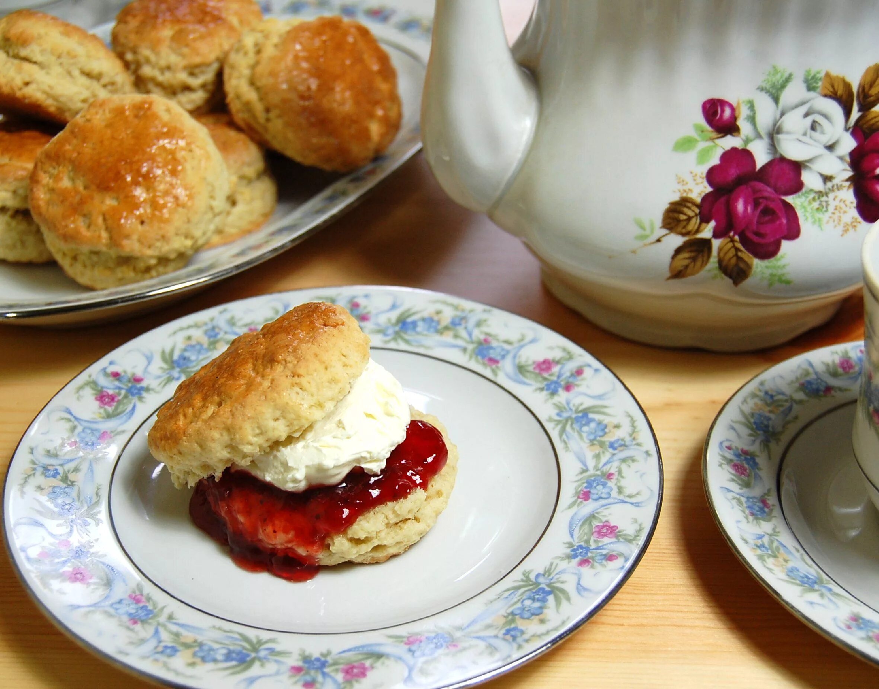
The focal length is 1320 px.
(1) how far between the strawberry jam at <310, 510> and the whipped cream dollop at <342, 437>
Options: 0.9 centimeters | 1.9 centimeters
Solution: 1.9 centimeters
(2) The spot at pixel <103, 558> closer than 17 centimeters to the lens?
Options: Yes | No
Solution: No
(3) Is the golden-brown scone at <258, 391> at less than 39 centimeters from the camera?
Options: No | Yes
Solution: Yes
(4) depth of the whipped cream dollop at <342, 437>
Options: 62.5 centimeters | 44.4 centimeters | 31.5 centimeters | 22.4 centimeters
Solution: 31.5 centimeters
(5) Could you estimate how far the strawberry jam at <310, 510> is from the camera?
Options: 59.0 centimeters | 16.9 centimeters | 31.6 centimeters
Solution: 31.6 centimeters
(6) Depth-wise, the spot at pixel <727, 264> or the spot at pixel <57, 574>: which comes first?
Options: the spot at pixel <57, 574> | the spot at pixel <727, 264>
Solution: the spot at pixel <57, 574>
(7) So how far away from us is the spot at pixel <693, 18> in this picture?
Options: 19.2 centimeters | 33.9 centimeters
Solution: 33.9 centimeters
